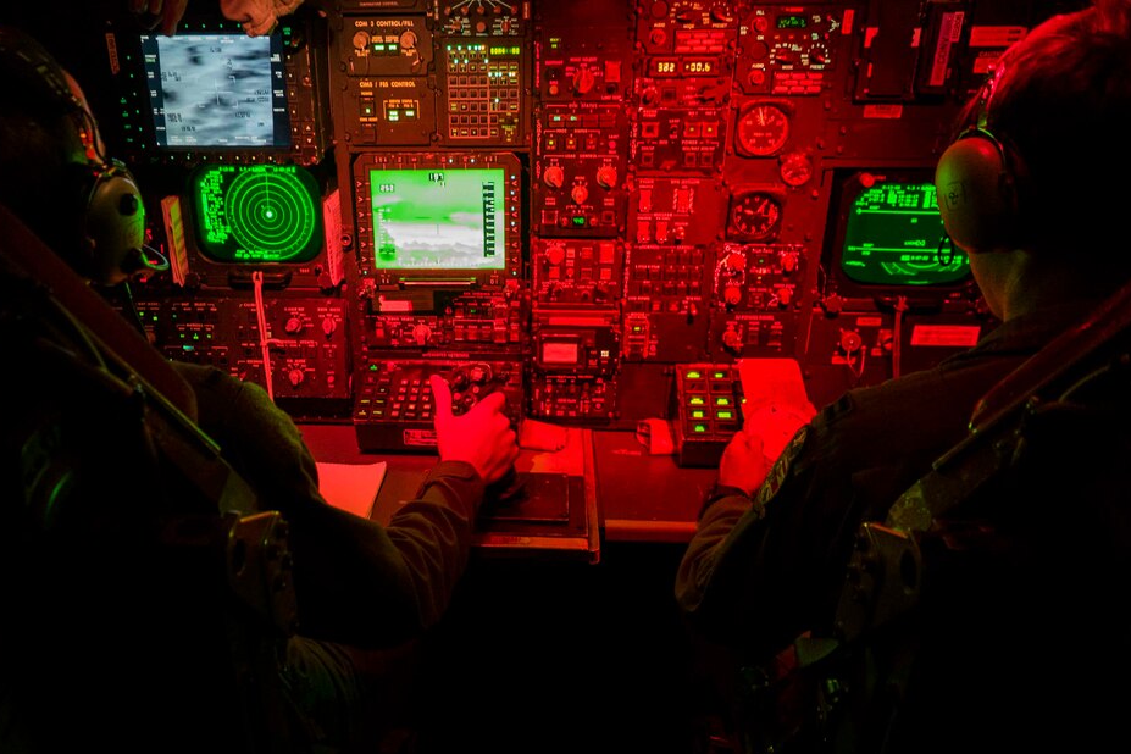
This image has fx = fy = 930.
camera depth of the surface at [794, 123]:
1.23 m
camera depth of the green display screen located at [438, 219]:
1.27 m
camera depth of the aviation headset located at [88, 181]:
0.64 m
camera depth of the headset ear cup located at [111, 223]:
0.66 m
camera depth of the circular radar screen located at [256, 212]:
1.30 m
camera depth of the surface at [172, 681]:
0.59 m
depth reading for the surface at [558, 125]:
1.22 m
measured depth of the surface at [358, 109]:
1.23 m
